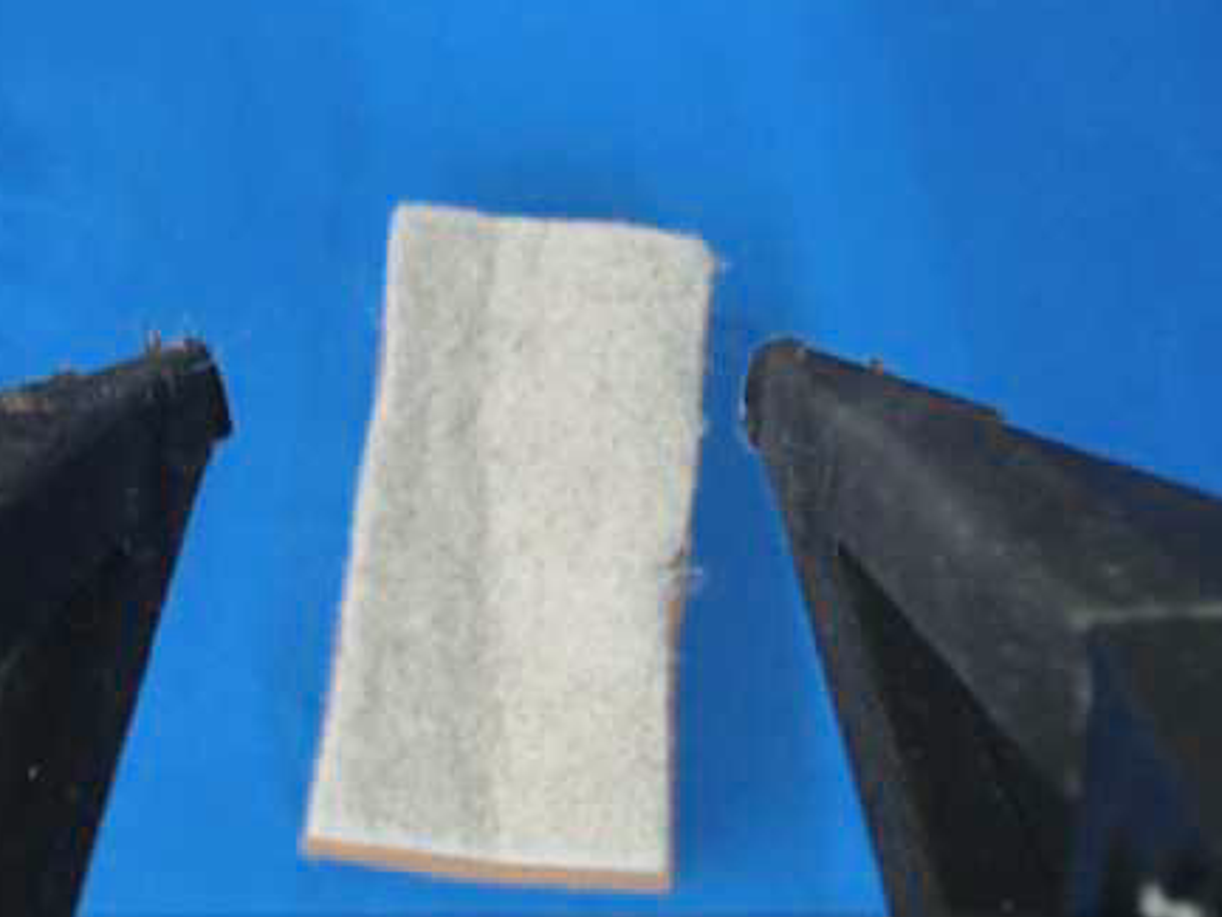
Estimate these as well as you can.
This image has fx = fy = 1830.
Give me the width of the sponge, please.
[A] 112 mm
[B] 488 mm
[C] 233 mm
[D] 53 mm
D
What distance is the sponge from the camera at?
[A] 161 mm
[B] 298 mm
B
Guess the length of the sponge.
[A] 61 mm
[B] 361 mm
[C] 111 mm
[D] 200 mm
C
